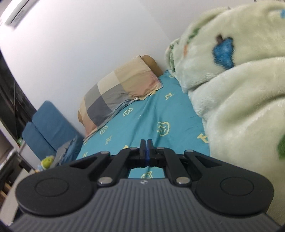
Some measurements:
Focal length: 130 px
Query: Checking: how far is pixel (163, 157) from the fleece blanket at pixel (240, 107)? Answer in mm. Return JSON.
Result: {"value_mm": 93}
Query: Say the depth of pixel (103, 73). Answer in mm. Return JSON.
Result: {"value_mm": 1104}
Query: Let me know the depth of pixel (211, 120). Answer in mm. Return JSON.
Result: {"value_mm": 166}
Query: Depth estimate for the fleece blanket at pixel (240, 107), please. Answer in mm. Return JSON.
Result: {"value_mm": 108}
Query: For pixel (57, 115) and pixel (163, 157), how much farther from the camera is the first? Answer in mm. Return JSON.
Result: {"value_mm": 1051}
